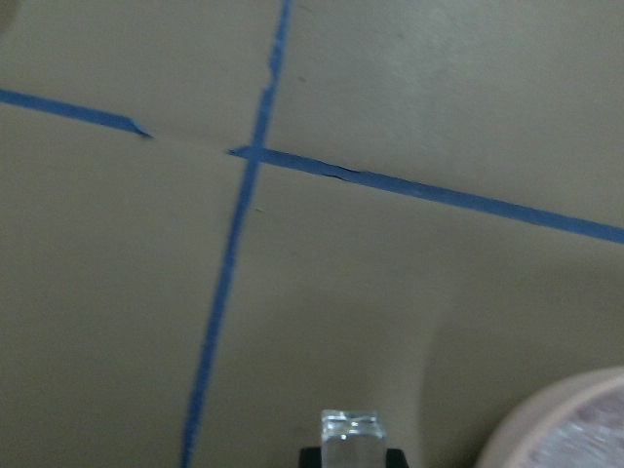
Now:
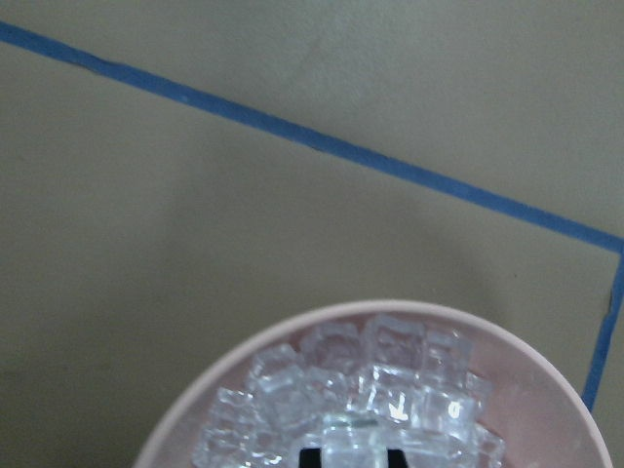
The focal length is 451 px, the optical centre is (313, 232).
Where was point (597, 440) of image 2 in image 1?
out of view
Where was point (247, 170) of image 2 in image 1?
[473, 246]
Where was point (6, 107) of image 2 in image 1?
[281, 215]
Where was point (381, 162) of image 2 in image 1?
[592, 229]
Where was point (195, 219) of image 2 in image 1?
[433, 292]
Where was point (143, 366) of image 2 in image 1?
[401, 419]
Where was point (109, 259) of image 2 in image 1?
[367, 330]
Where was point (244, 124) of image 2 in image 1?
[467, 208]
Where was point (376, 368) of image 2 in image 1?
out of view
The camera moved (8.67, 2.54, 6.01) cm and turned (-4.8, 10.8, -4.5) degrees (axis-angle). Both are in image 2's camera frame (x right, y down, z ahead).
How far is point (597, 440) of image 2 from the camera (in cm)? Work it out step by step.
Match in image 1: out of view, so can't triangulate
Depth: about 18.0 cm
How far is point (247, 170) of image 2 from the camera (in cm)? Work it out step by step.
Match in image 1: (473, 246)
Lens distortion: small
Corrected for the turn = (473, 246) rotated by (4.8, -10.8, 4.5) degrees = (382, 217)
Disparity in x = 382 - 247 = 135 px
Pixels from centre = 382 - 313 = 69 px
Depth = (focal length * move right - pixels from centre * move ahead) / disparity = (451 * 8.67 - 69 * 6.01) / 135 = (3910.17 - 414.69) / 135 = 3495.48 / 135 = 25.9 cm
